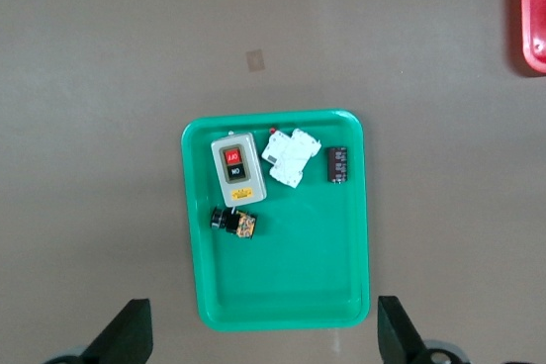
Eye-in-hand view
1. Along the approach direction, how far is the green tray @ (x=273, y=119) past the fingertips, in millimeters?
The green tray @ (x=273, y=119): 402 mm.
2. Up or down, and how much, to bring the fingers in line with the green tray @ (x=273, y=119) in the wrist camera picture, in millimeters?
86 mm up in the tool frame.
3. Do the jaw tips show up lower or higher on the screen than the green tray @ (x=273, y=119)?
The jaw tips are lower in the camera image.
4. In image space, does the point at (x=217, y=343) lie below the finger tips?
Yes.
